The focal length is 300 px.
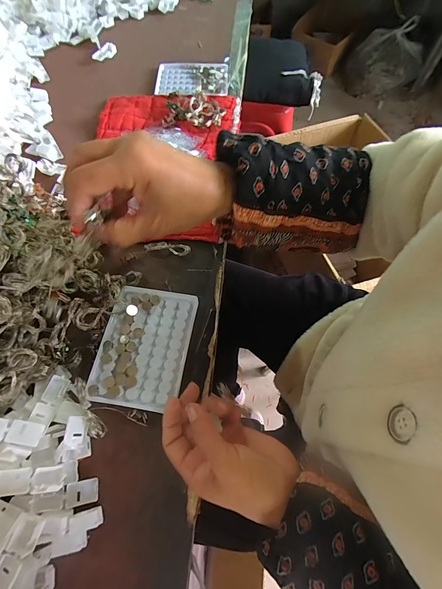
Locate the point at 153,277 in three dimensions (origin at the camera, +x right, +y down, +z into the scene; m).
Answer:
(-0.088, -0.022, 0.384)

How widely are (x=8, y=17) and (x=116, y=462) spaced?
2.763 feet

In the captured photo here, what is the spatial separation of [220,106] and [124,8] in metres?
0.39

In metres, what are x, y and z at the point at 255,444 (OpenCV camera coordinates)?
(0.032, 0.140, 0.275)

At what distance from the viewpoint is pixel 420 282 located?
215 mm

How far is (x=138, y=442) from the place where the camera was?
30.5cm

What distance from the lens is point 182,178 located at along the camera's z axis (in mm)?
228

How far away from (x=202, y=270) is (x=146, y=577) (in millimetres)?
312

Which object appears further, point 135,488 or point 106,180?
point 135,488

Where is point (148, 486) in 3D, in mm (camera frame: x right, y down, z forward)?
(-70, 186, 288)

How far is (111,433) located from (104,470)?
0.03 meters

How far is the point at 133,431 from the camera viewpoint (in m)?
0.31

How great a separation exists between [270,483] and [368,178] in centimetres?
29.1

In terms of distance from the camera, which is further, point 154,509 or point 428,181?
point 154,509

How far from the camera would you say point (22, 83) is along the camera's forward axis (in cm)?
53.9

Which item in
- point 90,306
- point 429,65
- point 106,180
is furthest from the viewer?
point 429,65

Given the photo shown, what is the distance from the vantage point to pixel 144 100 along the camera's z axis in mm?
517

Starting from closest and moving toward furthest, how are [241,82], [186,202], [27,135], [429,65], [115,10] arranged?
[186,202] → [27,135] → [241,82] → [115,10] → [429,65]

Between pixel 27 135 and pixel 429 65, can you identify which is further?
pixel 429 65

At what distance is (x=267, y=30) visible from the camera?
5.447 ft

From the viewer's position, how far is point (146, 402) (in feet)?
0.99

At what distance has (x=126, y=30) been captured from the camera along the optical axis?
633mm

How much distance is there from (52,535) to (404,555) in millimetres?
277
